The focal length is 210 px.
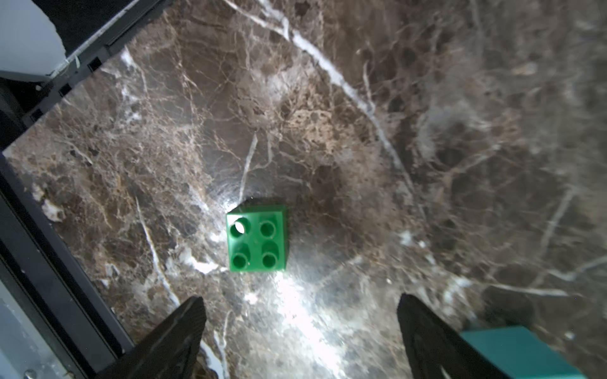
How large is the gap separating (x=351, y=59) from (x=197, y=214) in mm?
129

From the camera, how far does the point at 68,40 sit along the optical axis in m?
0.138

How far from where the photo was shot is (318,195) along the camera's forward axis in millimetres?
131

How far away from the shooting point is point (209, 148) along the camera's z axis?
0.435 feet

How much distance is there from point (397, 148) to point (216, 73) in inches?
4.55

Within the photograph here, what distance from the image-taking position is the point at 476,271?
130mm

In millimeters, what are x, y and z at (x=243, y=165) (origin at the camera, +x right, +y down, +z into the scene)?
(-34, -10, 132)

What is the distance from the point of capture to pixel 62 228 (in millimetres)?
144

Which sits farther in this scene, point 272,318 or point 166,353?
point 272,318

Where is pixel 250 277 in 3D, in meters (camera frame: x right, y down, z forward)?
(-0.031, 0.058, 0.139)

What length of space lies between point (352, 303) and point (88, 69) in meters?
0.218

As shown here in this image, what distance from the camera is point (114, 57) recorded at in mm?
131

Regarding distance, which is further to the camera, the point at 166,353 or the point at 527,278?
the point at 527,278

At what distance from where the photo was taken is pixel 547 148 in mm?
120

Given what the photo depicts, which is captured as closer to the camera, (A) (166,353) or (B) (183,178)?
(A) (166,353)

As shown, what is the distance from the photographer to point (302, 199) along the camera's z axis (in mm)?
132

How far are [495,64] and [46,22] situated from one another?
27.7 cm

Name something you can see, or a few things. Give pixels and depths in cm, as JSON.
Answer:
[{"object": "green four-stud brick", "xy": [258, 240], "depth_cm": 11.5}]
